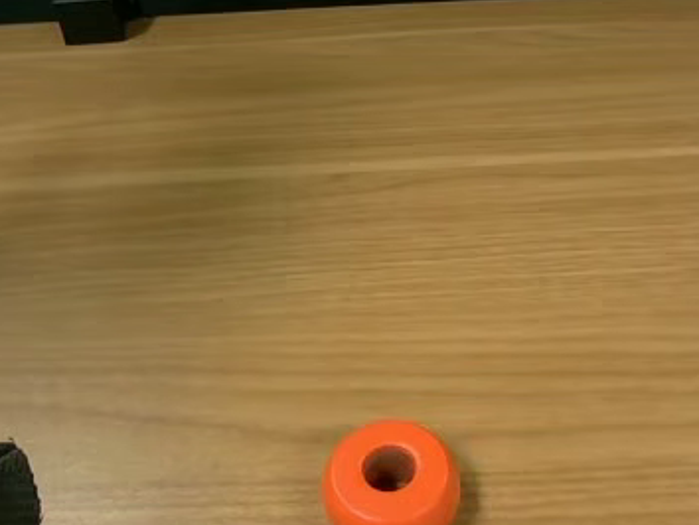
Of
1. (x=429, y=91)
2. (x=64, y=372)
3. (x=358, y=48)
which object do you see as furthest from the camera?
(x=358, y=48)

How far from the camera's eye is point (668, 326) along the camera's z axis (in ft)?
1.008

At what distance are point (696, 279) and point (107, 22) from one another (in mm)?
449

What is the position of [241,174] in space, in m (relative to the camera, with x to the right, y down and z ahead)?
(-0.058, -0.048, 0.420)

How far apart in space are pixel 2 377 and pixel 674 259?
29.0 cm

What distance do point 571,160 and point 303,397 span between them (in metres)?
0.203

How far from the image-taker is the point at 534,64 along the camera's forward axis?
49.4 cm

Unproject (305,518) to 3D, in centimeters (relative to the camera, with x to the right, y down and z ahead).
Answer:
(-1.4, 8.4, 25.9)

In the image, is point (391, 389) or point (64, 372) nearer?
point (391, 389)

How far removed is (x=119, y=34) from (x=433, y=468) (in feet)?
1.480

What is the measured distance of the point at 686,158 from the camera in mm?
396

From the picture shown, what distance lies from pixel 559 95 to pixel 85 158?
0.284m

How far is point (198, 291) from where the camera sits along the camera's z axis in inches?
13.80

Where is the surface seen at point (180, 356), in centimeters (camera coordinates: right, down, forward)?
(-6.8, 3.8, 32.1)

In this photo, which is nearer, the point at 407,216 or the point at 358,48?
the point at 407,216

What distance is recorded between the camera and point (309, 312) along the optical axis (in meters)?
0.334

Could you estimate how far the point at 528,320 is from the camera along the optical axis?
1.043ft

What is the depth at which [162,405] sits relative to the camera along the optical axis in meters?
0.302

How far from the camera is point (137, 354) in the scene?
32.4 cm

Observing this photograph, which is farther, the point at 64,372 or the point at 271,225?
the point at 271,225

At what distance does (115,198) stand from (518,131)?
225 millimetres

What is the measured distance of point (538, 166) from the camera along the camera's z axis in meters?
0.403

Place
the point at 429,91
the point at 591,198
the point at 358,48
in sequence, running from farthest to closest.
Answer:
the point at 358,48
the point at 429,91
the point at 591,198
